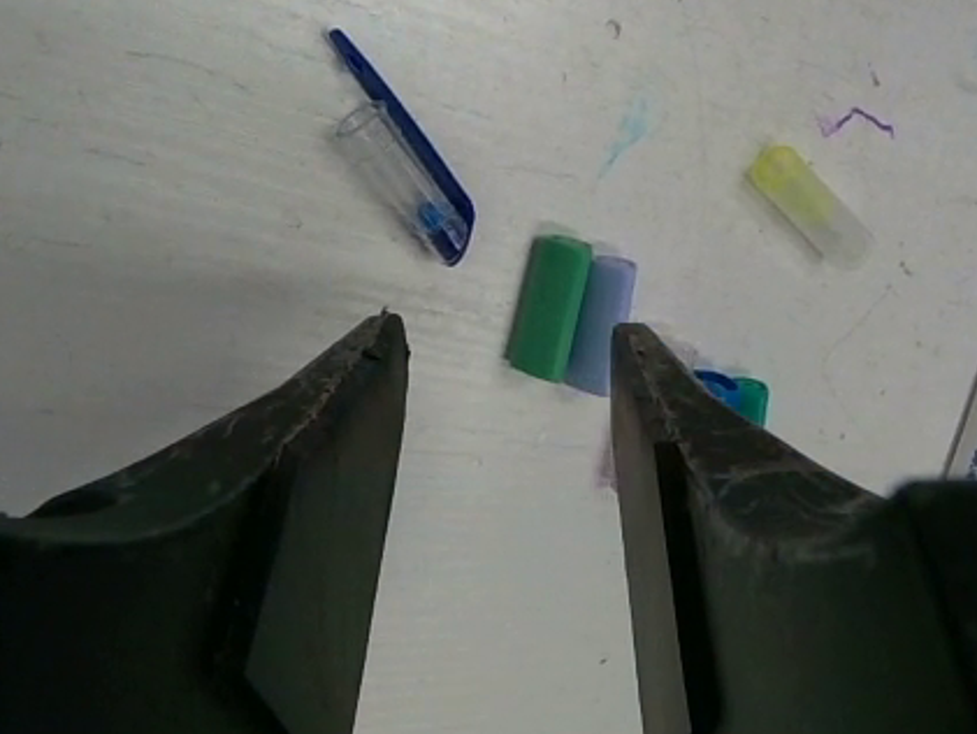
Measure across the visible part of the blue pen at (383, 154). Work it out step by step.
Actual size ~ 1.4 cm
Opposite edges: (362, 170), (419, 127)
Apparent size = sqrt((419 - 362)**2 + (170 - 127)**2) = 71 px
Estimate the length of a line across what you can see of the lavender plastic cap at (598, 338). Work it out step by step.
Actual size ~ 3.0 cm
Opposite edges: (587, 390), (617, 259)
Apparent size = sqrt((617 - 587)**2 + (390 - 259)**2) = 134 px
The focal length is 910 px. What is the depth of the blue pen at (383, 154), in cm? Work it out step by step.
Distance from the camera = focal length * actual size / apparent size = 910 * 1.4 / 71 = 17.9 cm
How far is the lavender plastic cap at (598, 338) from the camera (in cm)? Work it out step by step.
Distance from the camera = focal length * actual size / apparent size = 910 * 3.0 / 134 = 20.4 cm
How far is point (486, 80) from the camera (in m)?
0.187
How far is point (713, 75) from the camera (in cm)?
21.3
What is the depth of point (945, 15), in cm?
24.4
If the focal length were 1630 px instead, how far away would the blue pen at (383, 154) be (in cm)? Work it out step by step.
Distance from the camera = focal length * actual size / apparent size = 1630 * 1.4 / 71 = 32.1 cm
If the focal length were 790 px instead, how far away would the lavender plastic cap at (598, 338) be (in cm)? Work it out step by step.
Distance from the camera = focal length * actual size / apparent size = 790 * 3.0 / 134 = 17.7 cm
